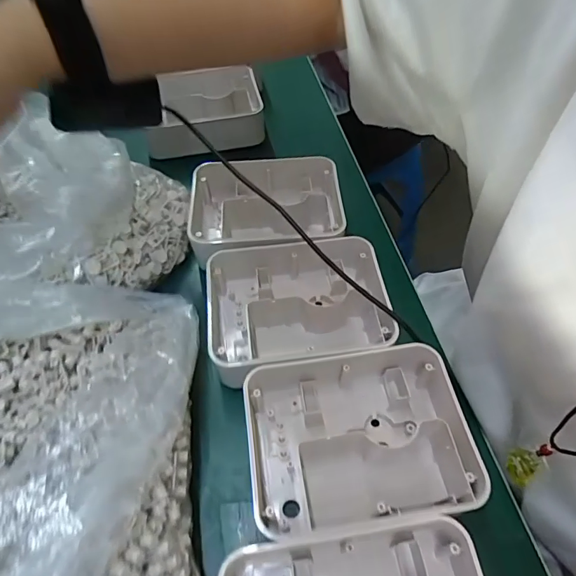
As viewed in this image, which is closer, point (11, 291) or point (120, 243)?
point (11, 291)

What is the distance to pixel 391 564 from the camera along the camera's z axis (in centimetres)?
24.0

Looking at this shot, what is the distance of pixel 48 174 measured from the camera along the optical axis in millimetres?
350

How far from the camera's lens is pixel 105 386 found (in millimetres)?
246

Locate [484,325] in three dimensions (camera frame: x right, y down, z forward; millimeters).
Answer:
(116, 22, 251)

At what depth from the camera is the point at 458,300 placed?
40.8cm

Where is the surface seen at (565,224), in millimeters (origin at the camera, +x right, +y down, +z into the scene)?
(121, -28, 185)

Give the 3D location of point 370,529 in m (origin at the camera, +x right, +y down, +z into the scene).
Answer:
(0.042, 0.124, 0.218)

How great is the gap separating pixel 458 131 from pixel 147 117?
0.206 meters

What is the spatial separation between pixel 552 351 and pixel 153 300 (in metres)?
0.244

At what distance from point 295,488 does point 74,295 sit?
19.0 cm

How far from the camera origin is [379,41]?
0.260 meters

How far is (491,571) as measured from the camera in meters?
0.310

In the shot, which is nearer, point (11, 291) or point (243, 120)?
point (11, 291)

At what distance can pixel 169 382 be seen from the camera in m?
0.248

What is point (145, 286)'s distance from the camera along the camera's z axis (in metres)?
0.337

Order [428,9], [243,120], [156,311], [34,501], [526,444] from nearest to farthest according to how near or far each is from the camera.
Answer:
[34,501] → [428,9] → [526,444] → [156,311] → [243,120]

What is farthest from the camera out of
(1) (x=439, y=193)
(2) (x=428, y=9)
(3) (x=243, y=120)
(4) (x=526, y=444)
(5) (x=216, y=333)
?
(1) (x=439, y=193)

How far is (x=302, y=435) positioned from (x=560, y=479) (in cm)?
14.6

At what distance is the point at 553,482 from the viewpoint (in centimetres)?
22.4

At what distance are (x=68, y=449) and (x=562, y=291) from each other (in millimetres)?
250

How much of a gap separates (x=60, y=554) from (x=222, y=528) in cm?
10.4
